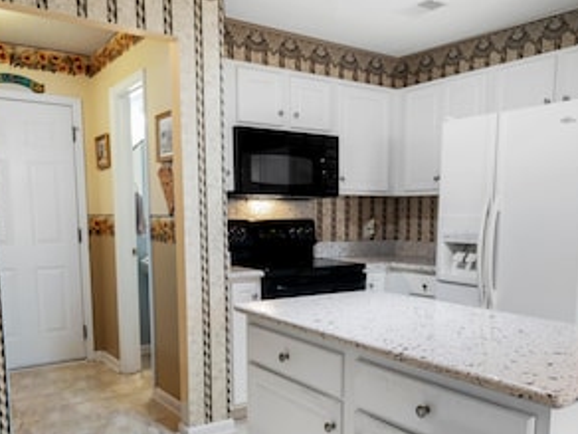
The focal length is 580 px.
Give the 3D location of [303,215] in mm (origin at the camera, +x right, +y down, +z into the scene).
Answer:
(124, 4, 4480)

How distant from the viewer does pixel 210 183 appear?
10.4 ft

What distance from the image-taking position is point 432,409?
4.38ft

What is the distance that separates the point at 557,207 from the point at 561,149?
28 centimetres

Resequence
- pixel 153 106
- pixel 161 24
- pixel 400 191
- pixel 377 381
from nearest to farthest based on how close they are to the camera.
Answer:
pixel 377 381
pixel 161 24
pixel 153 106
pixel 400 191

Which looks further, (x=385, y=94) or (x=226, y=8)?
(x=385, y=94)

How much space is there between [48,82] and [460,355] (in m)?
4.26

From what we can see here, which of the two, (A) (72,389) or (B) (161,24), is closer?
(B) (161,24)

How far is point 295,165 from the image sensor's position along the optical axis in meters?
3.94

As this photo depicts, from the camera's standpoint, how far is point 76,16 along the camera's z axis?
281cm

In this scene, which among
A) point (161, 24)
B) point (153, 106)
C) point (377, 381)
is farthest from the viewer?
point (153, 106)

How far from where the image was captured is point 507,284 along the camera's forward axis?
304 centimetres

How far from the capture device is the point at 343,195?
175 inches

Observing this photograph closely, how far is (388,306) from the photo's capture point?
2074mm

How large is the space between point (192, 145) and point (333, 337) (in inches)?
70.6

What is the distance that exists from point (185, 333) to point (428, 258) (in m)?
2.19

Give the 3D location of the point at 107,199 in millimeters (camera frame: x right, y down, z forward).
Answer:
(-1368, -110, 4572)

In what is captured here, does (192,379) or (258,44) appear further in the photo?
(258,44)

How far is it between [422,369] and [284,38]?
333cm

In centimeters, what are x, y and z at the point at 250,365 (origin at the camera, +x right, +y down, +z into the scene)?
(-14, 54, 207)

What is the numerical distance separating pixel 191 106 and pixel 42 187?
2.08 m

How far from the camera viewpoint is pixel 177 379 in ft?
11.5

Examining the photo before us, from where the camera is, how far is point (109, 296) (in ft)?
15.4
